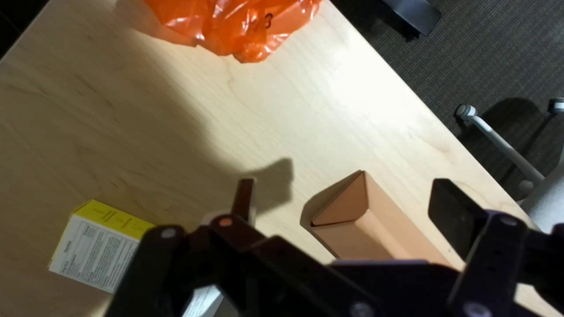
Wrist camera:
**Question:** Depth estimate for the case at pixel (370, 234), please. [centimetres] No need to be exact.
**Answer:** 24 cm

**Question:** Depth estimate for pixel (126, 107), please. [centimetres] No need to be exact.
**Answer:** 26 cm

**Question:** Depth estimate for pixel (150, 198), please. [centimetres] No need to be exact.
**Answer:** 28 cm

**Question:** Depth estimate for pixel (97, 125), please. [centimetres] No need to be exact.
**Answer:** 26 cm

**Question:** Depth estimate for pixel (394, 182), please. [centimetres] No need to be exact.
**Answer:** 30 cm

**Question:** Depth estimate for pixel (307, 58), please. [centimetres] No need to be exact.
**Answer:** 27 cm

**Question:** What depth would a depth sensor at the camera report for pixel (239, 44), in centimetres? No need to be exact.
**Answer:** 25 cm

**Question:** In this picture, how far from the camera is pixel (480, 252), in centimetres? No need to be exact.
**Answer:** 9 cm

